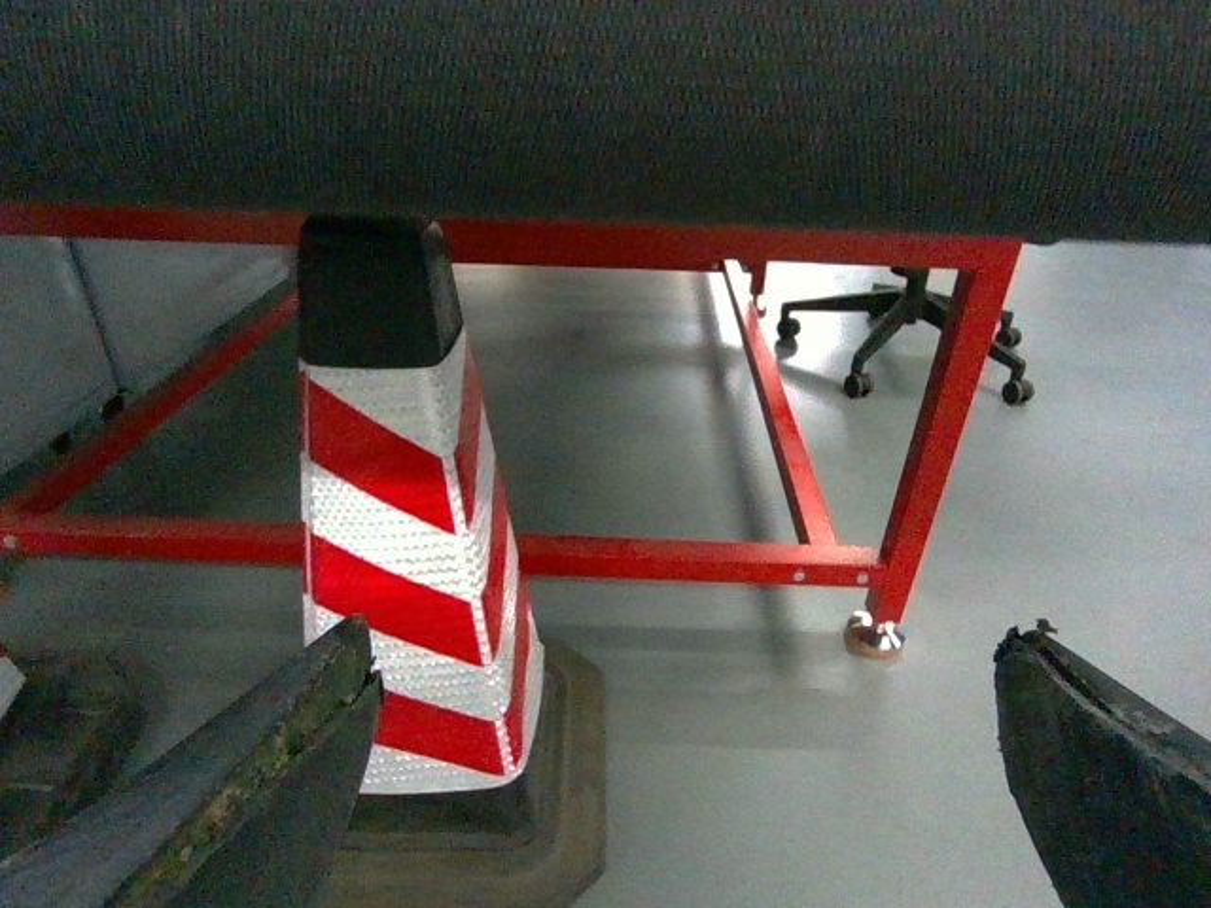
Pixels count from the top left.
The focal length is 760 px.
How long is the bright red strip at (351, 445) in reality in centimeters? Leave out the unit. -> 11.9
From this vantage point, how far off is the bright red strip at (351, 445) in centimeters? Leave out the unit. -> 55.6
